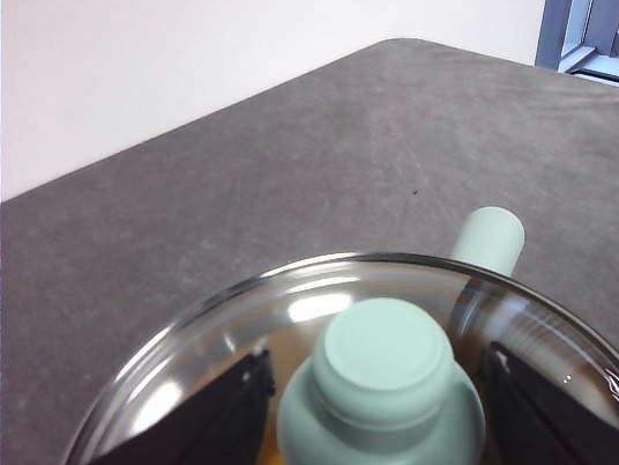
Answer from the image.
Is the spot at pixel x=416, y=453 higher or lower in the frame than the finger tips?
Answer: lower
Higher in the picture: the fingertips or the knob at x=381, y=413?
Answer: the fingertips
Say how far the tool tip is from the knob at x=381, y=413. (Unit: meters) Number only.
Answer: 0.032
